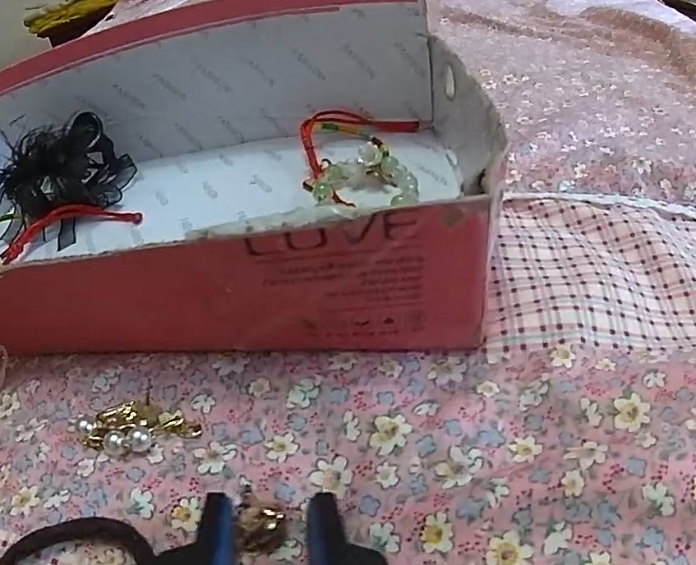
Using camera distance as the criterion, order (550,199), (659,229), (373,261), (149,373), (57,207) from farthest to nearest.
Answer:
(57,207) → (550,199) → (659,229) → (149,373) → (373,261)

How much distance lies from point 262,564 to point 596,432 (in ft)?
0.294

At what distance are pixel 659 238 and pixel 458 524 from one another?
0.145 metres

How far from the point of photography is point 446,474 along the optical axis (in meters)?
0.115

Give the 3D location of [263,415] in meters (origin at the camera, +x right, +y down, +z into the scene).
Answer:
(-0.024, 0.038, 0.138)

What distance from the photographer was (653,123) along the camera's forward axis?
0.897ft

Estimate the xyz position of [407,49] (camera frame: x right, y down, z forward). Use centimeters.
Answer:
(3.4, -11.9, 23.6)

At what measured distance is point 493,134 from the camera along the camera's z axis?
16.4 centimetres

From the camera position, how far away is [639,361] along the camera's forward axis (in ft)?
0.440

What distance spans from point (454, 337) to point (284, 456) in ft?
0.198

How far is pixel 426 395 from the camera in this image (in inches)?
5.39

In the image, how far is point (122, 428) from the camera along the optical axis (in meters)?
0.136

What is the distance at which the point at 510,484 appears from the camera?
0.358 ft

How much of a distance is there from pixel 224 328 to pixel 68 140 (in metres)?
0.169

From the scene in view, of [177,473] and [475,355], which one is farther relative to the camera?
[475,355]

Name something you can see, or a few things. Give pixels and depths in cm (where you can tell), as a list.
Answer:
- small gold earring [261,524]: 10.9 cm
- pale green bead bracelet [361,169]

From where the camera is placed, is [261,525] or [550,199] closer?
[261,525]

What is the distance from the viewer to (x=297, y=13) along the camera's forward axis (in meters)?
0.227
